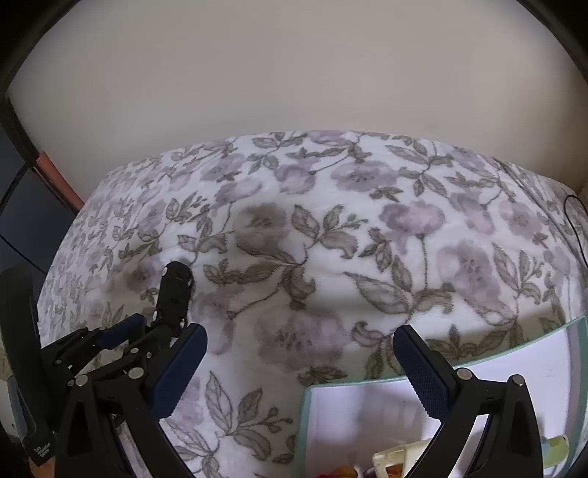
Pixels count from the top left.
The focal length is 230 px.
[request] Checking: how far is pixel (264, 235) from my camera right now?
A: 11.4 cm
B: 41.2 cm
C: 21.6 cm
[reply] C
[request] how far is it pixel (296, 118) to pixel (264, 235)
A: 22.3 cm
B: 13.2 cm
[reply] A
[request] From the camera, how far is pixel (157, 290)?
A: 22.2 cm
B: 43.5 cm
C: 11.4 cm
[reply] A
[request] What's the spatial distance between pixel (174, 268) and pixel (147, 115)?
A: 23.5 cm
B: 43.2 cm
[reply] B
